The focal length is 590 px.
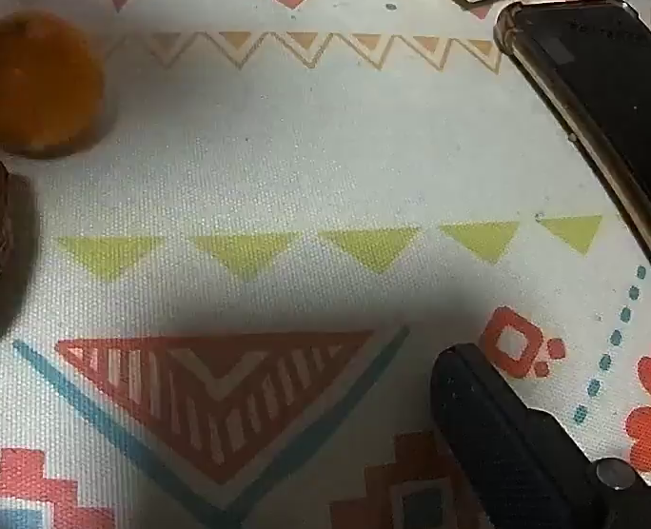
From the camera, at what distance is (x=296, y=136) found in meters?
0.148

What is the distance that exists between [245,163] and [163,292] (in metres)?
0.040

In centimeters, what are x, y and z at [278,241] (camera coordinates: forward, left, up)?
(13.3, 1.1, 0.5)

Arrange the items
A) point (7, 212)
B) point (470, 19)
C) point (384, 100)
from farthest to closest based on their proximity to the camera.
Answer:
point (470, 19) → point (384, 100) → point (7, 212)

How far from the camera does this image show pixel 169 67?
151mm

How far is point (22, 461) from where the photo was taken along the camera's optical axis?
0.320 feet

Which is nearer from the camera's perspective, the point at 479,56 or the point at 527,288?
the point at 527,288

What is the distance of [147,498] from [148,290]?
0.145 ft

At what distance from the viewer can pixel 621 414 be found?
0.129 m

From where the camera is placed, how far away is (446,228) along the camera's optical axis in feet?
0.471

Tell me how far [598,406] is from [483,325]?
0.122 feet

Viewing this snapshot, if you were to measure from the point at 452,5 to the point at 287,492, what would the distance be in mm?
167

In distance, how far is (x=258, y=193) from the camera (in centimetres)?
13.7

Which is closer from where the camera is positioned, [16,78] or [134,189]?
[16,78]

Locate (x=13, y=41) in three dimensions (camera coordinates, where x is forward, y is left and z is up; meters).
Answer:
(0.107, 0.066, 0.048)

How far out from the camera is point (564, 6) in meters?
0.186

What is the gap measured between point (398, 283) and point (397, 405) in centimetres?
2.9

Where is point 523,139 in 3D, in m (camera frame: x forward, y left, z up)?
(0.165, -0.060, 0.035)

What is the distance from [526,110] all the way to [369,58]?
0.172ft

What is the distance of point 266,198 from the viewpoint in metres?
0.137

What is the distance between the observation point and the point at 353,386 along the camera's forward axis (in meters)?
0.120

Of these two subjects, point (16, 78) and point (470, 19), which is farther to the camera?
point (470, 19)

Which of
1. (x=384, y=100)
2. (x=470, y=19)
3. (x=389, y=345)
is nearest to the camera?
(x=389, y=345)
